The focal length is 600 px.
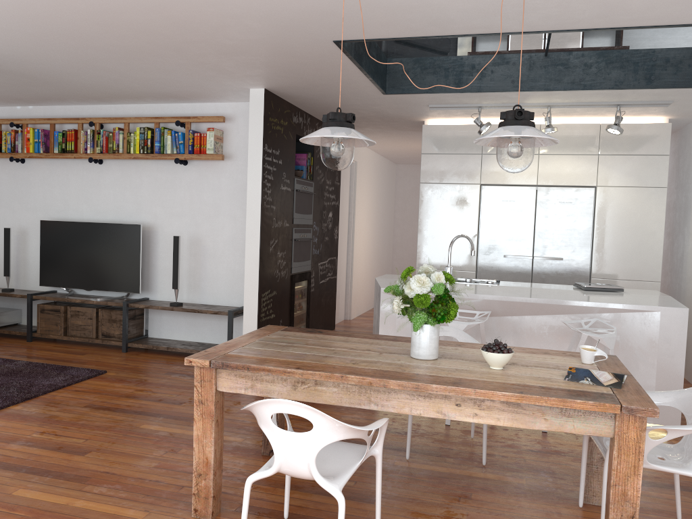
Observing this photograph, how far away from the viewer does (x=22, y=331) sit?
20.7 feet

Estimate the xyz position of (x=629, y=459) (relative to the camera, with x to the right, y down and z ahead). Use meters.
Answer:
(1.04, 0.74, 2.20)

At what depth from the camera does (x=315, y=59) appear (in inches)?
167

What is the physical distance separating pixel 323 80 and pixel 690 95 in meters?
3.00

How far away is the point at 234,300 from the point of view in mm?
5996

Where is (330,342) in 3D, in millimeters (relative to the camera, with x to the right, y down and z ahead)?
(-78, 430, 3090)

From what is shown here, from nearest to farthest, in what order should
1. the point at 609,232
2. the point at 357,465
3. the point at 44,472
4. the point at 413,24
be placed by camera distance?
the point at 357,465 → the point at 44,472 → the point at 413,24 → the point at 609,232

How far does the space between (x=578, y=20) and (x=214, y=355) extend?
261 cm

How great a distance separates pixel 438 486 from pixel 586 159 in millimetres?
4047

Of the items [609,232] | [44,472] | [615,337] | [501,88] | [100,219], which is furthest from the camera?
[100,219]

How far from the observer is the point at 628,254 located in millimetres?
5896

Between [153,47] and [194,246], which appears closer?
[153,47]

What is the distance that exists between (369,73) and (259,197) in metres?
1.46

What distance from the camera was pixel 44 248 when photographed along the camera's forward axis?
6352 mm

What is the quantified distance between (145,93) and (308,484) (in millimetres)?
4095

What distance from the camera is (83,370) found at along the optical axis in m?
5.09

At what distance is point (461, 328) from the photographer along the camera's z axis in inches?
164

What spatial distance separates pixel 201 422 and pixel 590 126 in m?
4.93

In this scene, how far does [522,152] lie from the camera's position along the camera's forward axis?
2.61m

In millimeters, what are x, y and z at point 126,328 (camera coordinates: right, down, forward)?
(-2168, 676, 5906)

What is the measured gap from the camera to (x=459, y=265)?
250 inches

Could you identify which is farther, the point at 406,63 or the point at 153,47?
the point at 406,63

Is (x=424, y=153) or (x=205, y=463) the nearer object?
(x=205, y=463)
